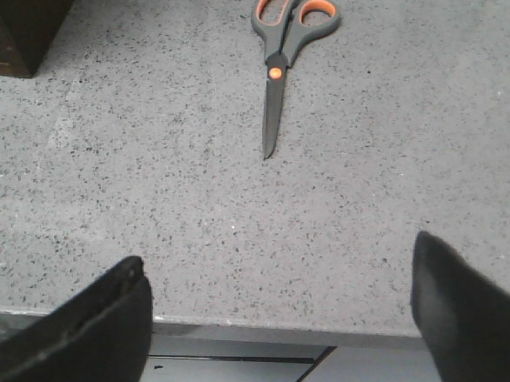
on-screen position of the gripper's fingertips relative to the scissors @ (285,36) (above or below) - below
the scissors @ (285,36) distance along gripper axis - 0.300m
